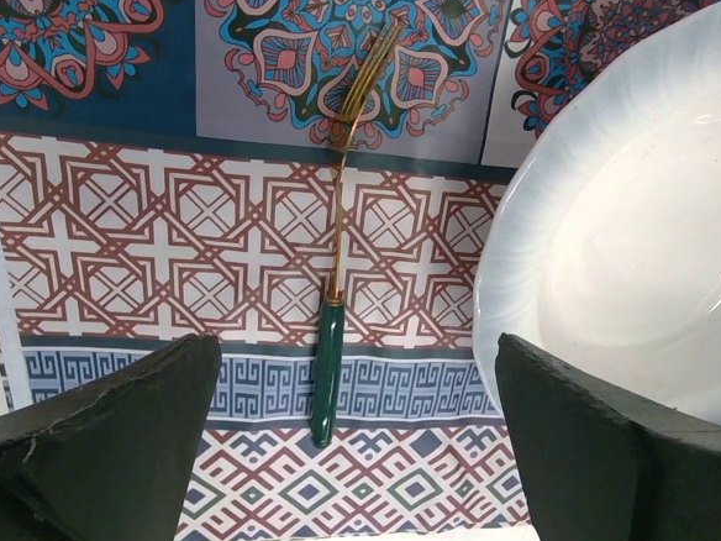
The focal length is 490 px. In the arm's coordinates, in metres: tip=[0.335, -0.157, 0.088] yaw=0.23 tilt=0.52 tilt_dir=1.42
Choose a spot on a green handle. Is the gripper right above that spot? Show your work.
Green handle: at (331, 318)
Going straight down, the gripper lands at: (321, 267)
Offset right in the picture ≈ 0.002 m
Offset up in the picture ≈ -0.022 m
Picture right, in the arm's axes = (cos(yaw), sin(yaw)) = (cos(0.23), sin(0.23)) = (0.974, 0.228)
Picture up, in the arm's axes = (-sin(yaw), cos(yaw)) = (-0.228, 0.974)
Move = offset right · picture right + offset up · picture up = 0.002 · (0.974, 0.228) + (-0.022) · (-0.228, 0.974) = (0.007, -0.021) m
Target = tip + move = (0.335, -0.157) + (0.007, -0.021) = (0.342, -0.178) m
Distance to move = √(0.007² + (-0.021)²) = 0.022 m
Lined up (within 0.02 m)? 0.022 ≥ 0.02, so no
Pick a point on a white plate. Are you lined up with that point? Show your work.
White plate: at (614, 262)
Going straight down, the gripper lands at: (321, 267)
Offset right in the picture ≈ 0.138 m
Offset up in the picture ≈ -0.004 m
Picture right, in the arm's axes = (cos(yaw), sin(yaw)) = (cos(0.23), sin(0.23)) = (0.974, 0.228)
Picture up, in the arm's axes = (-sin(yaw), cos(yaw)) = (-0.228, 0.974)
Move = offset right · picture right + offset up · picture up = 0.138 · (0.974, 0.228) + (-0.004) · (-0.228, 0.974) = (0.135, 0.028) m
Target = tip + move = (0.335, -0.157) + (0.135, 0.028) = (0.470, -0.129) m
Distance to move = √(0.135² + 0.028²) = 0.138 m
Lined up (within 0.02 m)? 0.138 ≥ 0.02, so no
